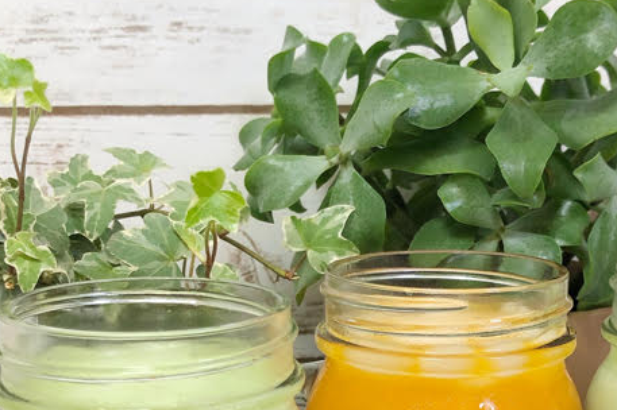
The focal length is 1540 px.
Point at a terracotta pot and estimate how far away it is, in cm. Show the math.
Pixel: (587, 347)
Edge pixels: (582, 403), (594, 308)
Size in pixels = sqrt((594 - 582)**2 + (403 - 308)**2) = 96 px
True size ~ 3.1 cm
Distance = focal length * true size / size in pixels = 1540 * 3.1 / 96 = 49.7 cm
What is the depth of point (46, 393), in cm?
36.2
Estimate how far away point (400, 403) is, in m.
0.402
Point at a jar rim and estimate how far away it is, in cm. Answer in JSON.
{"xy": [147, 291], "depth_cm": 39.0}
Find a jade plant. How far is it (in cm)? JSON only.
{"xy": [488, 118], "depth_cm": 43.5}
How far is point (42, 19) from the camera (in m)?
0.476
